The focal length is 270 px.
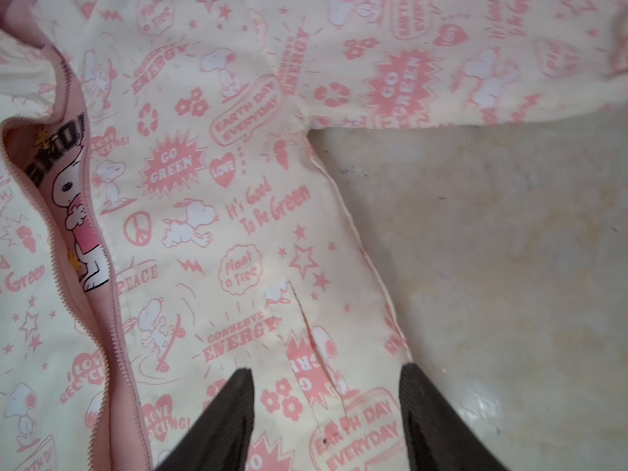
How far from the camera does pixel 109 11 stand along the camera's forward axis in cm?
27.8

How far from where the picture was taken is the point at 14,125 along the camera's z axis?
29.1 cm

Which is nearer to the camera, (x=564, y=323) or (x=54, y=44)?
(x=564, y=323)

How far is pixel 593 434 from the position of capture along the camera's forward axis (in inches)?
6.71

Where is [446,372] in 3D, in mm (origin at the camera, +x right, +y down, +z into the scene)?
(95, 91, 194)

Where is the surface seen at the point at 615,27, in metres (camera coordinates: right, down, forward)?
(0.209, -0.134, 0.181)

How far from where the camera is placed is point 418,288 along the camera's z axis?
0.674 feet

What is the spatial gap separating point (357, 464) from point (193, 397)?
0.427 feet

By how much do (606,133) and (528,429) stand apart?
205mm

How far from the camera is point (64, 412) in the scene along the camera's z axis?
239 millimetres

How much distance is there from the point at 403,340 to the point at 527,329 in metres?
0.086

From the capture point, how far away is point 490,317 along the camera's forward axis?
193 millimetres

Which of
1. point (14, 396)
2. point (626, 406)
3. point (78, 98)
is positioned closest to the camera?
point (626, 406)

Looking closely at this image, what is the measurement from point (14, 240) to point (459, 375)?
1.348 ft

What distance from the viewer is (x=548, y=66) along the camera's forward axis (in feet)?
0.627

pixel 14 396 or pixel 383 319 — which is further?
pixel 14 396

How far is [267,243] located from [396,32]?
19.1cm

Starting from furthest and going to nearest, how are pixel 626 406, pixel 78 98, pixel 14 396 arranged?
pixel 78 98, pixel 14 396, pixel 626 406

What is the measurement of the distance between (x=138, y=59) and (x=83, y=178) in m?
0.119

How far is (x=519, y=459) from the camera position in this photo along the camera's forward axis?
177 mm

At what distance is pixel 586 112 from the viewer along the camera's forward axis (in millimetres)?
196

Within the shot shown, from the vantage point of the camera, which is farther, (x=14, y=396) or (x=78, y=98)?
(x=78, y=98)

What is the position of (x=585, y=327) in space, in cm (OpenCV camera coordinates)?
(18.5, 5.9, 18.0)
